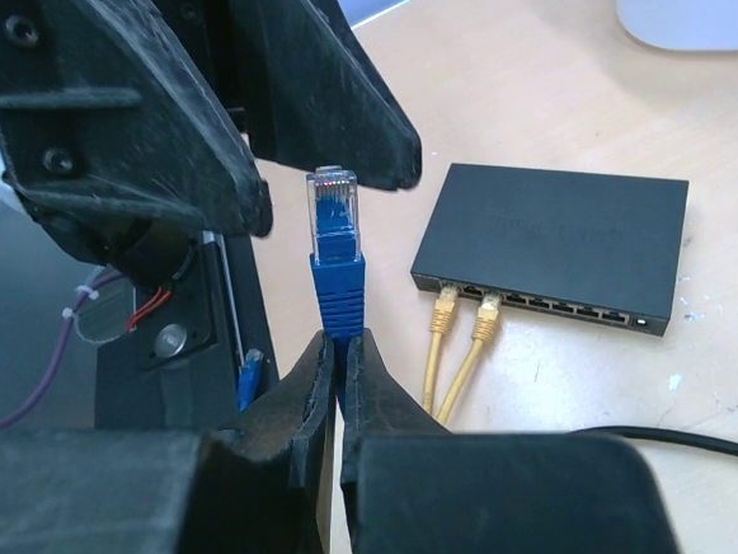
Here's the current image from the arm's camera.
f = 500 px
Prompt: I need to know: is the blue plug located at x=333, y=215 nearer the camera than pixel x=569, y=40 is?
Response: yep

Prompt: Figure out the depth difference between pixel x=708, y=155 and the closer pixel x=402, y=506
A rough figure will do.
Response: 31cm

Prompt: From the camera, how far is the small black box located at x=564, y=228? A rough figure will do.
Response: 32cm

Prompt: Pixel x=662, y=318 is how far from the camera? A rough figure will do.
Response: 28cm

